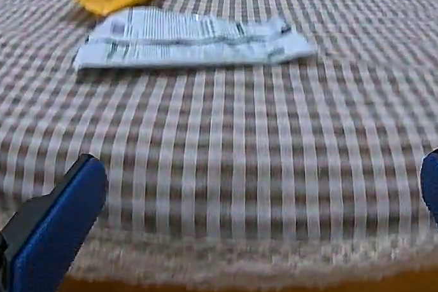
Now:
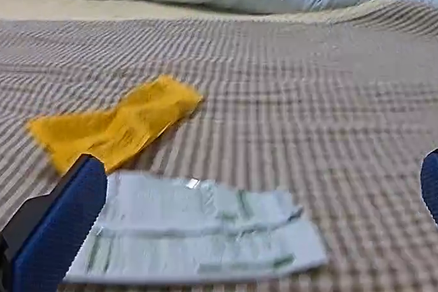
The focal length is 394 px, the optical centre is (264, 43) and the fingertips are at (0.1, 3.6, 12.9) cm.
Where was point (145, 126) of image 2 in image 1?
out of view
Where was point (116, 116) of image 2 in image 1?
out of view
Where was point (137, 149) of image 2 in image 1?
out of view
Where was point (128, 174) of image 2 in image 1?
[140, 9]
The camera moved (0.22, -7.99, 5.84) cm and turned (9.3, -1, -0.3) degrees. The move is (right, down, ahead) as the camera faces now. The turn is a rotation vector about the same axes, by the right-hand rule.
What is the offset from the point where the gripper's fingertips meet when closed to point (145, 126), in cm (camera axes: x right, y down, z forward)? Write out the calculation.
In image 1: out of view, so can't triangulate
Depth by eye ~ 34.6 cm
Right of the camera ~ -11.0 cm
Down from the camera ~ 7.7 cm
From the fingertips = (right, down, depth) - fingertips = (-11.0, 7.7, 34.6) - (0.1, 3.6, 12.9) = (-11.1, 4.1, 21.7) cm
Between the fingers? no
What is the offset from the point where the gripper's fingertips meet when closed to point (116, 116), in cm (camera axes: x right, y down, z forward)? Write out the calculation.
In image 1: out of view, so can't triangulate
Depth by eye ~ 35.4 cm
Right of the camera ~ -14.2 cm
Down from the camera ~ 7.0 cm
From the fingertips = (right, down, depth) - fingertips = (-14.2, 7.0, 35.4) - (0.1, 3.6, 12.9) = (-14.3, 3.4, 22.5) cm
Between the fingers? no
